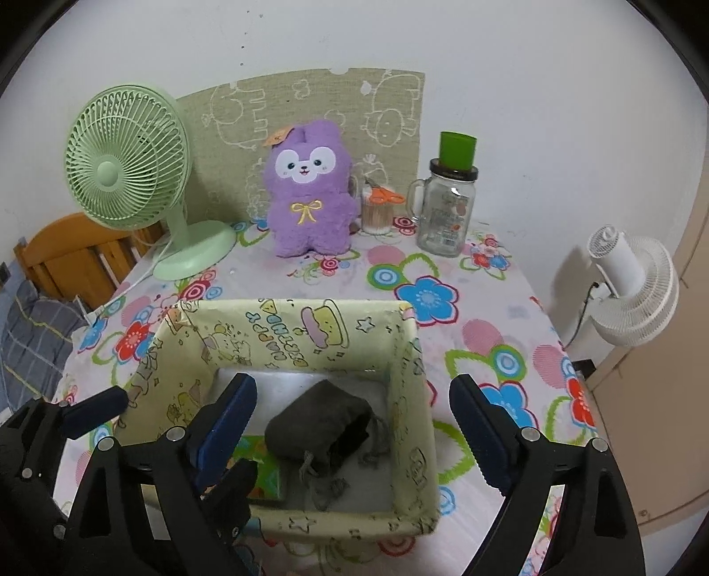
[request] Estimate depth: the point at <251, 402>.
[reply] About 10.7 cm.
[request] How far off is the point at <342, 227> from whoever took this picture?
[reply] About 39.2 cm.
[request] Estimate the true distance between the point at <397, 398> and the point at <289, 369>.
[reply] About 10.7 cm.
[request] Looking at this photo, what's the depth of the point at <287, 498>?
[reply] About 16.7 cm.
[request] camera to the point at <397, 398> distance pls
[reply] About 17.9 cm.
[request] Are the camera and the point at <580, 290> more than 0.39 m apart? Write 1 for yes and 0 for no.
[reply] 1
